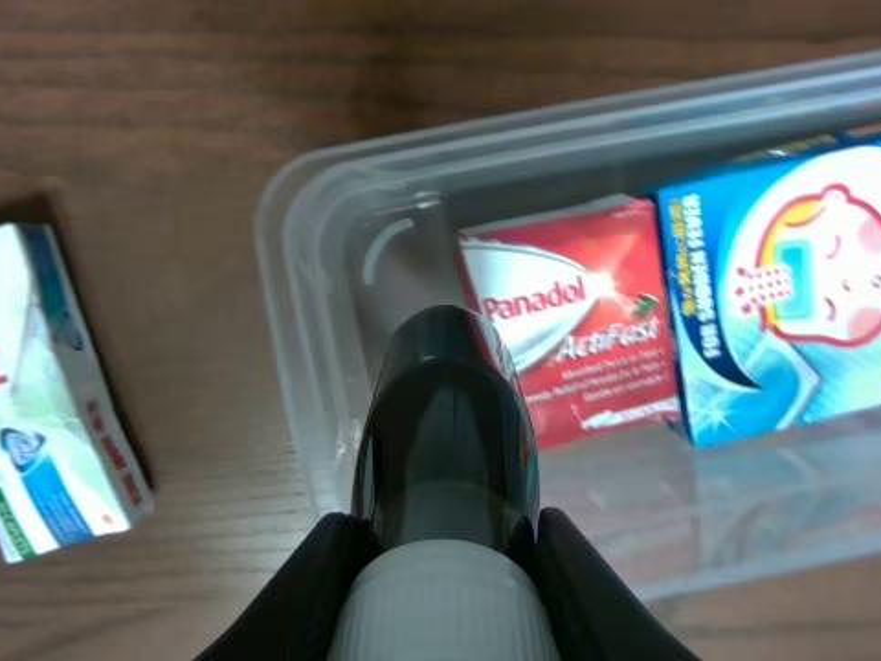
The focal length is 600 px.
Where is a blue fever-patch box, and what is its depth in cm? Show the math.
Location: (837, 256)
Endpoints: (816, 139), (877, 404)
Size in the image = √((877 - 816)² + (404 - 139)²) = 272 px
True size ≈ 10.2 cm
Depth = focal length × true size / size in the image = 600 × 10.2 / 272 = 22.5 cm
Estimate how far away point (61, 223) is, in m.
0.232
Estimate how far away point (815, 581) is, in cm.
27.3
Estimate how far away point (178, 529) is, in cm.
25.1
